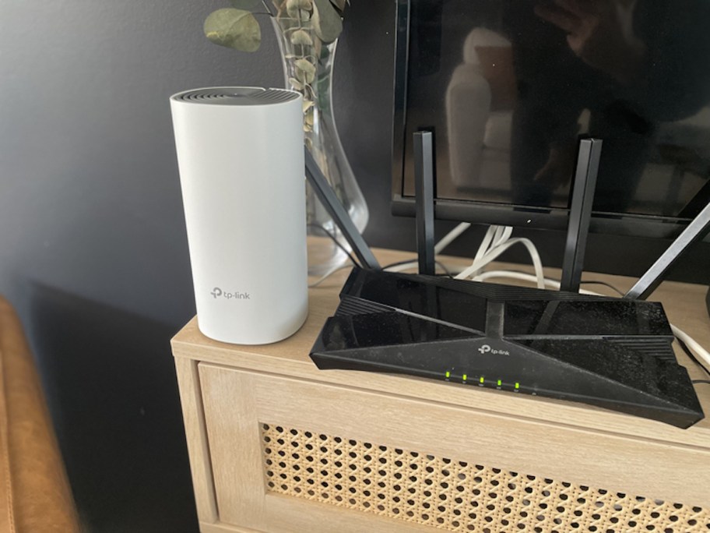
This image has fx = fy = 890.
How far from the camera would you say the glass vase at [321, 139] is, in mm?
757 mm

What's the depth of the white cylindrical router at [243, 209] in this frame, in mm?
629 mm

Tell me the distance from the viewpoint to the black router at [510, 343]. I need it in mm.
641 mm

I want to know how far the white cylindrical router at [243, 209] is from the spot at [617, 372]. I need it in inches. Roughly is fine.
11 in

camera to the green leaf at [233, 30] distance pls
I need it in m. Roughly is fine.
0.69 m

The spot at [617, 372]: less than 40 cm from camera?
no

